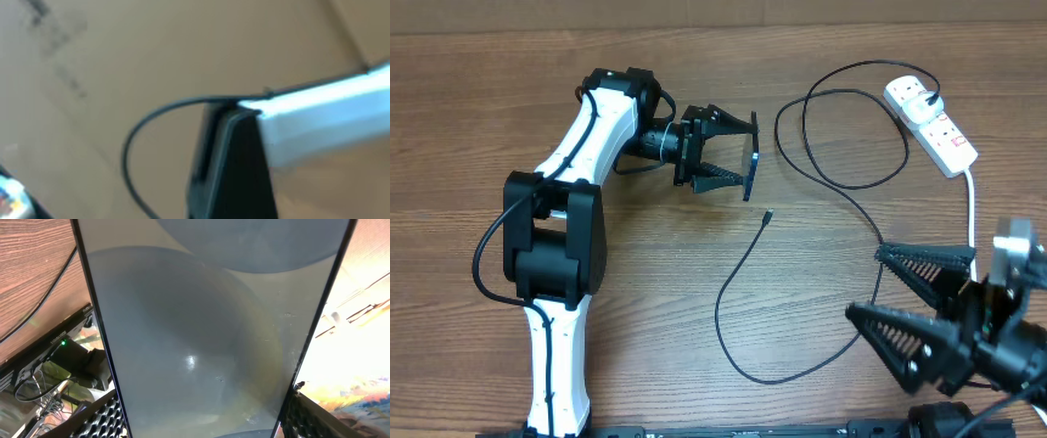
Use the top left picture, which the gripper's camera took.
the point at <363, 122> depth estimate ... 388 millimeters
the brown cardboard sheet located at <99, 48> z distance from camera ... 962 millimeters
camera depth of the point at <29, 170> ... 930 millimeters
which nearer the point at <387, 179> vs the point at <311, 180> ... the point at <387, 179>
